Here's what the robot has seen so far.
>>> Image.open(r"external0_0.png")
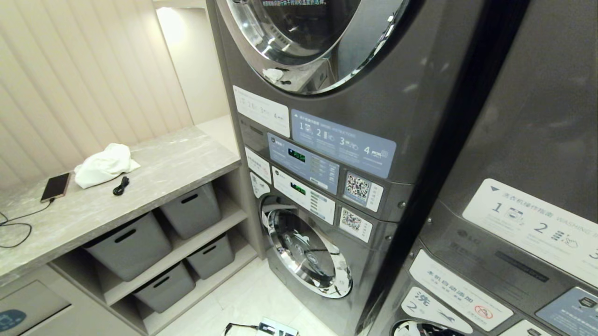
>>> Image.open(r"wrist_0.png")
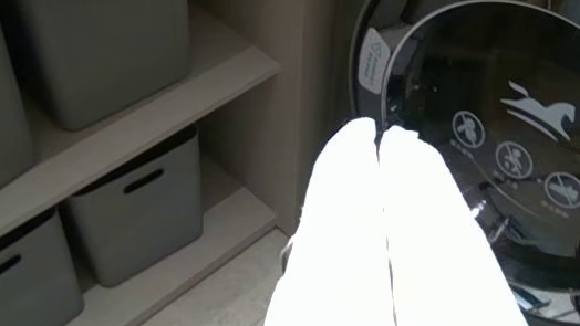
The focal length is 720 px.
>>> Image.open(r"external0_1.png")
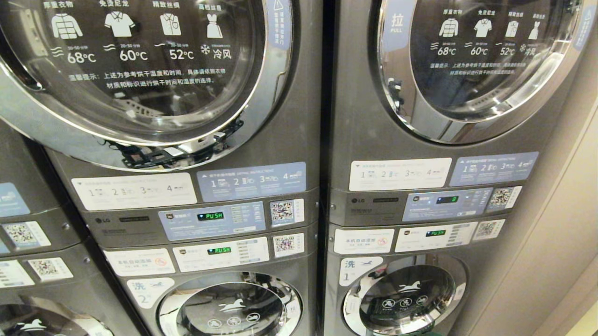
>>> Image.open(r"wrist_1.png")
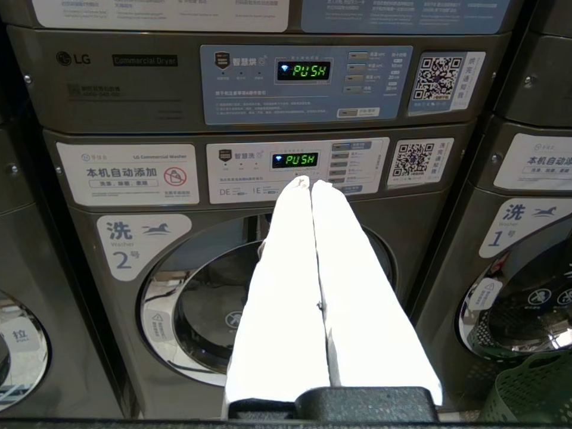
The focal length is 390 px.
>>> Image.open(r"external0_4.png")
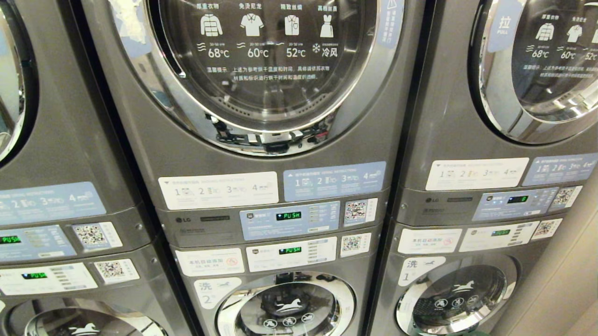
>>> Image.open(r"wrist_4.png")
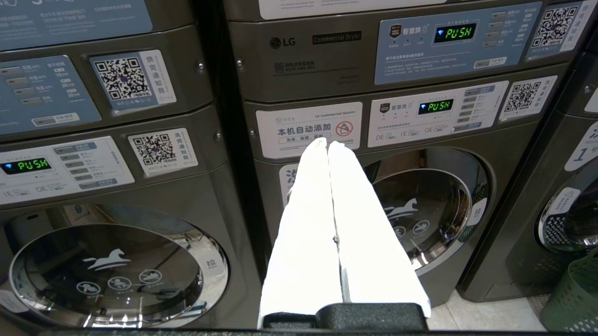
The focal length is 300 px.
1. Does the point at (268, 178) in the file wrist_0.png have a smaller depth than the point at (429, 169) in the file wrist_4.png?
No
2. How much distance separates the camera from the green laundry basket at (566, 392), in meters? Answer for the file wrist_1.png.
1.18
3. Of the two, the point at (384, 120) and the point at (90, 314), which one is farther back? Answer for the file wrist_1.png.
point at (90, 314)
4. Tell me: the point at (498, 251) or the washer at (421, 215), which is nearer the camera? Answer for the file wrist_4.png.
washer at (421, 215)
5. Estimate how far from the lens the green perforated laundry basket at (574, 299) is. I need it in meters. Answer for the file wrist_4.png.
0.95
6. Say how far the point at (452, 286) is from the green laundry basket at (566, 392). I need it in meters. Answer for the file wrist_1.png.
0.67
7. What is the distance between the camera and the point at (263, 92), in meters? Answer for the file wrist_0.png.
1.32
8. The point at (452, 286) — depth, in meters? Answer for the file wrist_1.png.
0.87
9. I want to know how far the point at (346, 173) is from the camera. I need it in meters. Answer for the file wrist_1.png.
0.63
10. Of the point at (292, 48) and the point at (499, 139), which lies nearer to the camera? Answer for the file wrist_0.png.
point at (499, 139)
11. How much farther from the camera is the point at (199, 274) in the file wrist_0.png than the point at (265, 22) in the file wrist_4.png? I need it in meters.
1.00
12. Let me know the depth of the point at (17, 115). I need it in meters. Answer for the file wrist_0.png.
0.97
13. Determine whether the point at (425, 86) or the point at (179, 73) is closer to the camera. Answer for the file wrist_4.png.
point at (179, 73)
